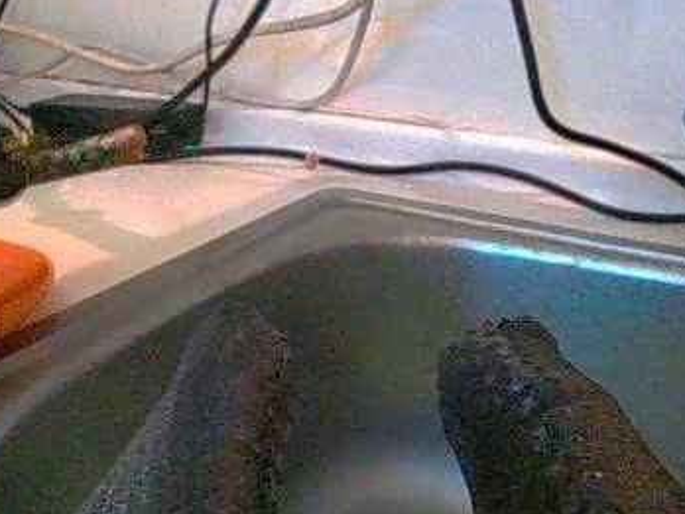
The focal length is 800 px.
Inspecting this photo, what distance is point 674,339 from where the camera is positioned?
1.405ft

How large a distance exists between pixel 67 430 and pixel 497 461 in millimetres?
247

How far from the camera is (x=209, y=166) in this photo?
1.939 ft

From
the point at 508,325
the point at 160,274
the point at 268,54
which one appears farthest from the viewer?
the point at 268,54

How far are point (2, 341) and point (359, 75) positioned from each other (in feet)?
1.16

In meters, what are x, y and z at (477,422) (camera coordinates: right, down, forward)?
(0.016, 0.019, 0.090)

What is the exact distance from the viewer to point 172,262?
1.341 feet

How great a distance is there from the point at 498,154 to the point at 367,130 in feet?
0.33

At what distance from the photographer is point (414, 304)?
1.547ft

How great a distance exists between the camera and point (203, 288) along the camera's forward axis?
1.267 ft

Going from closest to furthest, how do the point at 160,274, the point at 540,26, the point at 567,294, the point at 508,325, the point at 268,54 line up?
the point at 508,325
the point at 160,274
the point at 567,294
the point at 540,26
the point at 268,54

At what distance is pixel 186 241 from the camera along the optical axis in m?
0.45

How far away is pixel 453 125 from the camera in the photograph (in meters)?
0.56

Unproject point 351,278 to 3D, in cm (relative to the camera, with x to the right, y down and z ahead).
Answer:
(0.5, 1.3, 45.9)

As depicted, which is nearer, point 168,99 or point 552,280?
point 552,280

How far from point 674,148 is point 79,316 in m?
0.38

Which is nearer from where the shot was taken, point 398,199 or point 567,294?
point 567,294

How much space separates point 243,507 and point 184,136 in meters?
0.57

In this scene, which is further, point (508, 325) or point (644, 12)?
point (644, 12)

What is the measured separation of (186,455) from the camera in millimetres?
69

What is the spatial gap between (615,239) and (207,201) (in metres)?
0.25

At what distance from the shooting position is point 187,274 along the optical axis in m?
0.40

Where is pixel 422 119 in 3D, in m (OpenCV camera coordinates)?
(0.058, -0.099, 0.574)
